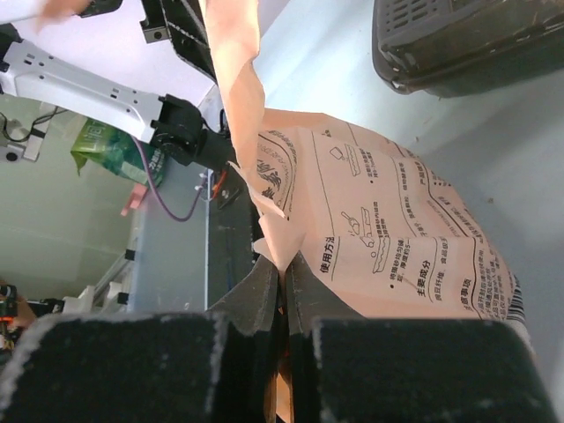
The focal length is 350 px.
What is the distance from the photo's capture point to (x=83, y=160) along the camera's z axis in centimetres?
89.6

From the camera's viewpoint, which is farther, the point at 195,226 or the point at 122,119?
the point at 195,226

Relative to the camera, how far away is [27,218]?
1627mm

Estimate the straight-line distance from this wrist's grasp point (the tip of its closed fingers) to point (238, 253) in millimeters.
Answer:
371

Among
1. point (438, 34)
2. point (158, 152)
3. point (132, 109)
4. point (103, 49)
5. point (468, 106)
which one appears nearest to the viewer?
point (438, 34)

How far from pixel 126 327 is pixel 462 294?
18.3cm

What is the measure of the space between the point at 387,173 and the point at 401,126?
0.540ft

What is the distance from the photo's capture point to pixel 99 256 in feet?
5.998

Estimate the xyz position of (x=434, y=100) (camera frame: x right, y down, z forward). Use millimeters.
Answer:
(143, -109, 329)

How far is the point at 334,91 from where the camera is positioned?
18.10 inches

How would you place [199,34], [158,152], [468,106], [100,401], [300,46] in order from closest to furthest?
[100,401]
[199,34]
[468,106]
[300,46]
[158,152]

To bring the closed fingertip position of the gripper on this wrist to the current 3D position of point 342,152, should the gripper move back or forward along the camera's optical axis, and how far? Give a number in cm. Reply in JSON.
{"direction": "forward", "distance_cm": 5.3}

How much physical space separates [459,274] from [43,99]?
0.547 meters

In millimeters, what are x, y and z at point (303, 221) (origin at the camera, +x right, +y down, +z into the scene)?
(8, 4, 162)

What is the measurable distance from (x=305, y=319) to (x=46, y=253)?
6.785 ft

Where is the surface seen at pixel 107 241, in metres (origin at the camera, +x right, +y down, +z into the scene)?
(-0.940, 0.148, 1.801)

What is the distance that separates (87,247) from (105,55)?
1.305 metres

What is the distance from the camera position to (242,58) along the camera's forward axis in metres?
0.116

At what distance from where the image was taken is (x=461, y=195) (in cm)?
27.9

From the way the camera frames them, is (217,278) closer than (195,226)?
Yes

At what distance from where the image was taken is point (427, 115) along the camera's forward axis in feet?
1.082

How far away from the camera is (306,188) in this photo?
0.574ft

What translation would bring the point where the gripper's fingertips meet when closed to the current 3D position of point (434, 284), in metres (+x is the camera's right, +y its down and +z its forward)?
(0.076, 0.019, 0.024)

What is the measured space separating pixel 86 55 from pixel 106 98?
0.385 m

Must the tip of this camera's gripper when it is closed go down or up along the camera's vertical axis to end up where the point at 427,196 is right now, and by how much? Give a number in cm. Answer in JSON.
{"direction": "up", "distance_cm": 2.7}

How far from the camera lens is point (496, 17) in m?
0.215

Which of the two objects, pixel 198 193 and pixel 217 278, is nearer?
pixel 217 278
